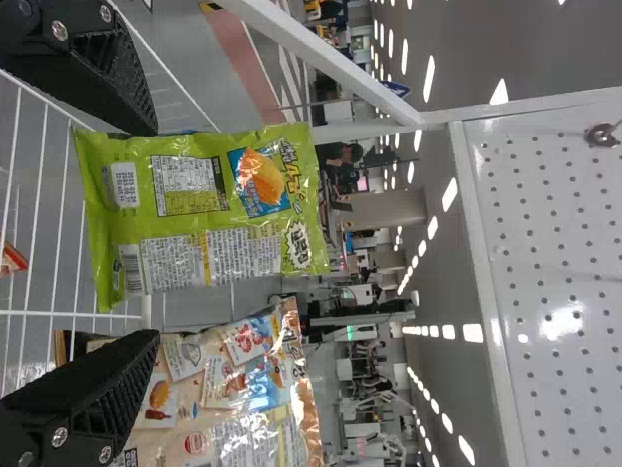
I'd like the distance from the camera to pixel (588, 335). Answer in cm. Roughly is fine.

Around 35 centimeters.

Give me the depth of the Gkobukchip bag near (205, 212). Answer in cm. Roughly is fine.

The camera is 37 centimeters from the Gkobukchip bag near (205, 212).

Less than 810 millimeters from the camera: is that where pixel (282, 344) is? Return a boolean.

True

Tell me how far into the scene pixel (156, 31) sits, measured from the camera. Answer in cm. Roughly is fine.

Looks like 262 centimeters.

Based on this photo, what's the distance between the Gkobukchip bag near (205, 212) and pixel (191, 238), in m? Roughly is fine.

Around 0.03 meters, point to point.

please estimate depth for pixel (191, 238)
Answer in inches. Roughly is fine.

Pixel (191, 238) sits about 14 inches away.

